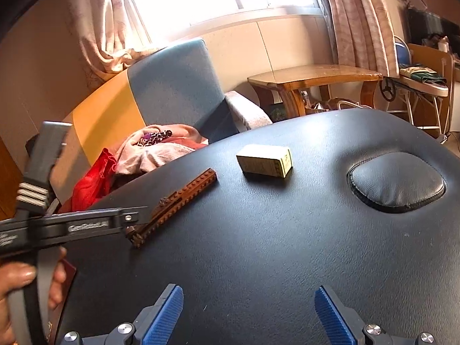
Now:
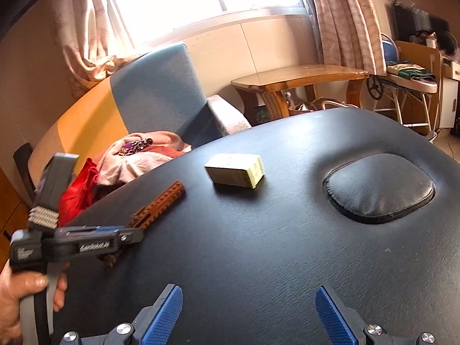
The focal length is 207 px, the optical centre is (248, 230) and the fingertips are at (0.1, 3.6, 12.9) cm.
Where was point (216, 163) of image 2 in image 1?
[248, 152]
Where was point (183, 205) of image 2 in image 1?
[215, 191]
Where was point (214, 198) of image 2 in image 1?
[246, 185]
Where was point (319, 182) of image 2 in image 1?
[343, 174]
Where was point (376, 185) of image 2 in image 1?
[394, 179]
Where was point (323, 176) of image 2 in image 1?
[346, 169]
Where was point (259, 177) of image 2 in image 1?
[288, 167]
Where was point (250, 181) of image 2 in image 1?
[282, 170]
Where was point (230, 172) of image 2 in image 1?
[262, 161]
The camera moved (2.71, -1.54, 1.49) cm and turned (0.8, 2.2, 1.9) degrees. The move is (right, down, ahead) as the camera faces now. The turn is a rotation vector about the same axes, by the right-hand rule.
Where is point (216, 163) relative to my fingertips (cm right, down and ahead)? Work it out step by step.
In image 1: (248, 152)
Lens distortion: small
With the camera's turn undone = (248, 152) rotated by (-0.8, -2.2, -1.9) degrees = (238, 155)
Disparity in x = 238 - 216 = 22 px
Pixels from centre = 238 - 248 = -10 px
Depth = (focal length × move right - pixels from centre × move ahead) / disparity = (207 × 2.71 - (-10) × 1.49) / 22 = (560.97 - (-14.9)) / 22 = 575.87 / 22 = 26.2 cm
Right of the camera ≈ -4.1 cm
Down from the camera ≈ -8.8 cm
From the fingertips = (right, down, depth) - fingertips = (-4.1, -8.8, 26.2) - (0.1, 3.6, 12.9) = (-4.2, -12.4, 13.3) cm
Would closing now pinch that exact spot? no
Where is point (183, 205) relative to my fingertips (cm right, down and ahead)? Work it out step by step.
In image 1: (215, 191)
Lens distortion: too large to triangulate
Depth ≈ 27.6 cm
Right of the camera ≈ -9.0 cm
Down from the camera ≈ -3.4 cm
From the fingertips = (right, down, depth) - fingertips = (-9.0, -3.4, 27.6) - (0.1, 3.6, 12.9) = (-9.1, -7.0, 14.7) cm
Would closing now pinch that exact spot? no
